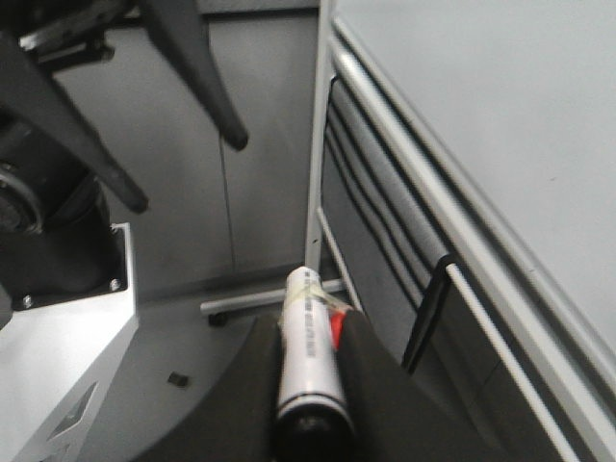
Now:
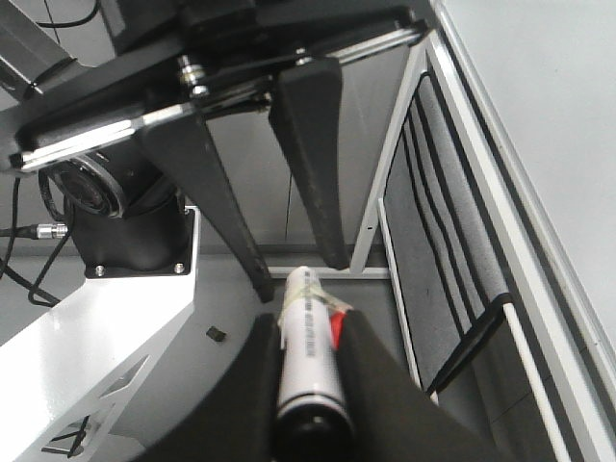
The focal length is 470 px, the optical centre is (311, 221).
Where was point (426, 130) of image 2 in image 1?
[346, 129]
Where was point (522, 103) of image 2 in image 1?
[424, 75]
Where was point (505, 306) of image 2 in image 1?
[448, 268]
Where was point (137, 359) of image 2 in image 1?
[84, 388]
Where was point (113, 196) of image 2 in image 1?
[28, 205]
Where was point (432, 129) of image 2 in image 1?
[353, 125]
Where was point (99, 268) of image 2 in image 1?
[27, 298]
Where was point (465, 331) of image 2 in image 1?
[419, 305]
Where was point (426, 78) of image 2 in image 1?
[337, 82]
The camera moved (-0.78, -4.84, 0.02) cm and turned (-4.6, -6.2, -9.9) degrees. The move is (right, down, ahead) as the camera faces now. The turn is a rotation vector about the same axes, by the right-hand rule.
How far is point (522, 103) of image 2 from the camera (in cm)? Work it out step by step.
Same point in image 1: (424, 75)
Lens distortion: small
Corrected for the turn = (424, 75) rotated by (4.6, 6.2, 9.9) degrees = (512, 54)
Shift in y = 54 - 103 = -49 px
Pixels from centre = 54 - 221 = -167 px
Depth = (focal length · move down - pixels from centre · move ahead) / shift = (470 · (-4.84) - (-167) · 0.02) / (-49) = (-2274.8 - (-3.34)) / (-49) = -2271.46 / (-49) = 46.4 cm
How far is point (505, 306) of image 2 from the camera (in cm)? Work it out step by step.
Same point in image 1: (448, 268)
Lens distortion: small
Corrected for the turn = (448, 268) rotated by (4.6, 6.2, 9.9) degrees = (496, 259)
Shift in y = 259 - 306 = -47 px
Pixels from centre = 259 - 221 = 38 px
Depth = (focal length · move down - pixels from centre · move ahead) / shift = (470 · (-4.84) - 38 · 0.02) / (-47) = (-2274.8 - 0.76) / (-47) = -2275.56 / (-47) = 48.4 cm
